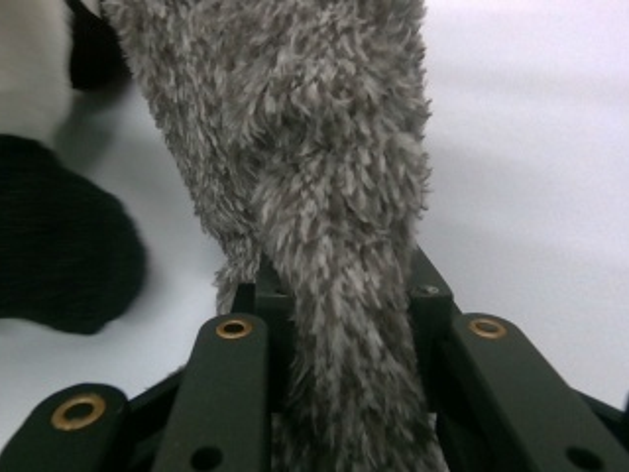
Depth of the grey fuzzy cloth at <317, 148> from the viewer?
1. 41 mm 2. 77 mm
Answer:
2.
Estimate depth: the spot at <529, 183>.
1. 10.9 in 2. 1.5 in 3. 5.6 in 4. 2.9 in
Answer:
3.
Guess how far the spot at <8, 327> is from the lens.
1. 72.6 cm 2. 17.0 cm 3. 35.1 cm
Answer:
2.
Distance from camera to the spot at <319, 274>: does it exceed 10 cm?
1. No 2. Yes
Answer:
1.
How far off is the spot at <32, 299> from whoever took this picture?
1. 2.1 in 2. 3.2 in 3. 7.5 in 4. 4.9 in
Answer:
4.
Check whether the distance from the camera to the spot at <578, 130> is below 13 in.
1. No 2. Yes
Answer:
2.
